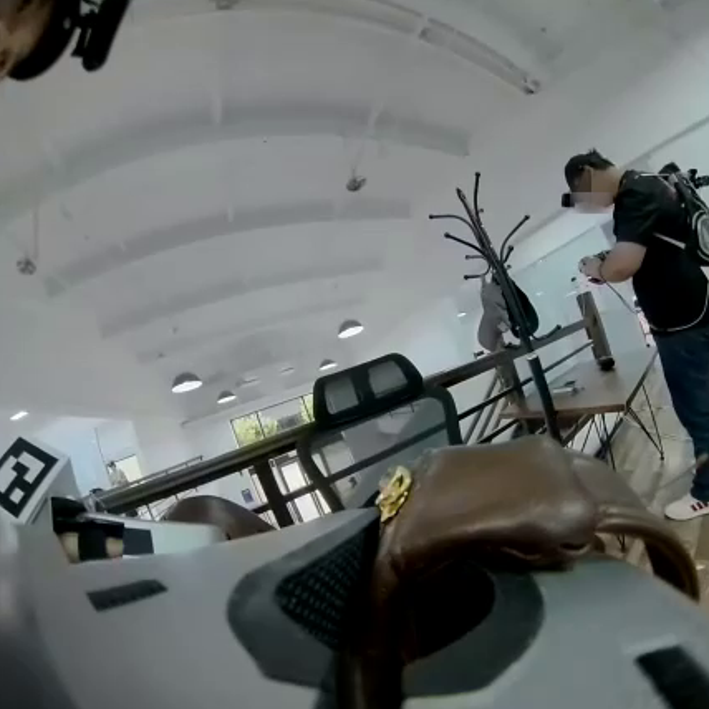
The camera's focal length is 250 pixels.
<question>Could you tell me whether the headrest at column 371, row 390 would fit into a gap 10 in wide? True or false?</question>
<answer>true</answer>
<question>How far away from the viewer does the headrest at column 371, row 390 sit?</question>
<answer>about 80.5 cm</answer>
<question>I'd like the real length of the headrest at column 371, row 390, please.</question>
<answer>about 34.6 cm</answer>
